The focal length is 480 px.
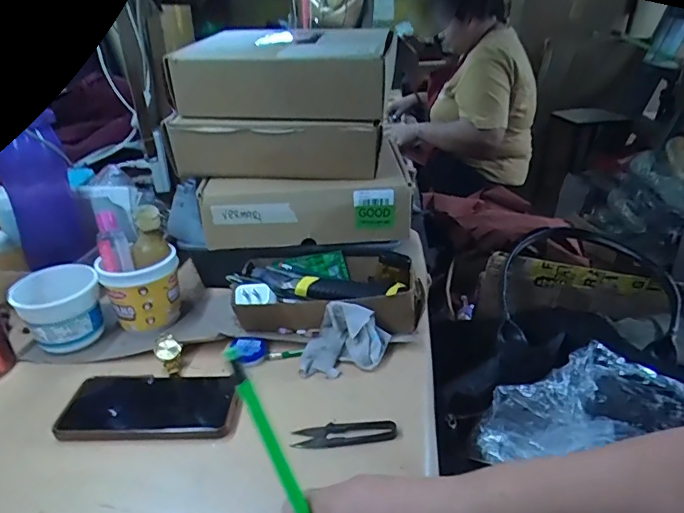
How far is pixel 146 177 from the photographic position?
787 millimetres

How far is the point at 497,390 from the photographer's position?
0.58m

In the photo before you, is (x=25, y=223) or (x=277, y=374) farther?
(x=25, y=223)

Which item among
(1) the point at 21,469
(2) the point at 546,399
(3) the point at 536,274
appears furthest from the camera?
(3) the point at 536,274

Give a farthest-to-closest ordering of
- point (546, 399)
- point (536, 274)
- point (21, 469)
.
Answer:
point (536, 274) > point (546, 399) > point (21, 469)

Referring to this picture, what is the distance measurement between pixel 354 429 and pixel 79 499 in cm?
24.1

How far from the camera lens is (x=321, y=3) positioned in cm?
251.9

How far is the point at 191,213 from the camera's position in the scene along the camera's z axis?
2.153ft

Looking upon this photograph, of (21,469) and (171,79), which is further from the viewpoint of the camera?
(171,79)

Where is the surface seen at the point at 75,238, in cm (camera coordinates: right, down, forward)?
(-35.2, -2.4, 63.2)

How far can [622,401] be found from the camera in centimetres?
57.9

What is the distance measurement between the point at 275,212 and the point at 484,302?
1.207ft

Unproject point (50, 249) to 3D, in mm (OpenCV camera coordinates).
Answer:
(-377, -9, 618)

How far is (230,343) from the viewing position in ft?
1.85

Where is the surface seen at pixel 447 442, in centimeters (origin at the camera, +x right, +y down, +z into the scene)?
(12.0, 21.2, 54.3)

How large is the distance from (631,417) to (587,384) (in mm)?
79

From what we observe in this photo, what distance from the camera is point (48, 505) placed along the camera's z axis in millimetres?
395

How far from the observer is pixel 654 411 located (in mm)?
571

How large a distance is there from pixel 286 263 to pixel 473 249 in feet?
2.09

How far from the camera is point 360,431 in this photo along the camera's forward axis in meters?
0.45

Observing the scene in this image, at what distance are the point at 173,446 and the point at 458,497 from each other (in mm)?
291

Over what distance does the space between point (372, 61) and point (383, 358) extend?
0.33m

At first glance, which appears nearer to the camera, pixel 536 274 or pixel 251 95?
pixel 251 95
